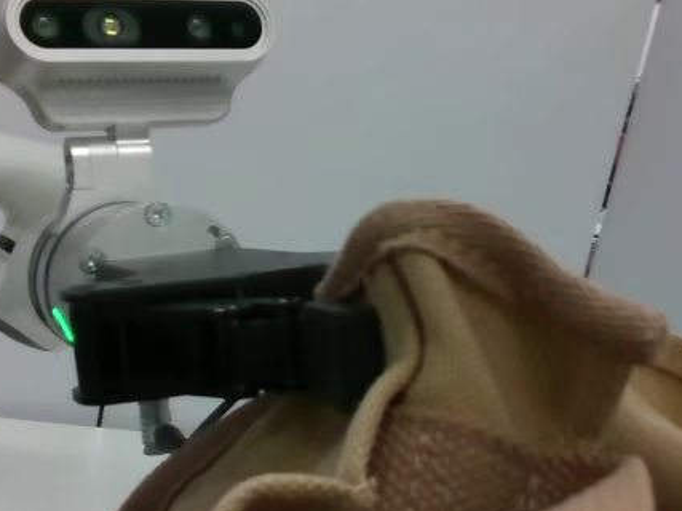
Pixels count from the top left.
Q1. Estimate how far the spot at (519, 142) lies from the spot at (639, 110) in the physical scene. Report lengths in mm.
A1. 105 mm

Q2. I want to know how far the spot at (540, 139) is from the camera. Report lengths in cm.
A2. 82.2 cm

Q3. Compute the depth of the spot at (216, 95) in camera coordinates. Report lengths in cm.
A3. 34.7 cm

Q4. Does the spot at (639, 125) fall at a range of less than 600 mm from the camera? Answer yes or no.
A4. no

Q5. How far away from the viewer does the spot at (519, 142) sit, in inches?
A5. 32.3 in

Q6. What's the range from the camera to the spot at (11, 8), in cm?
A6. 30.7 cm

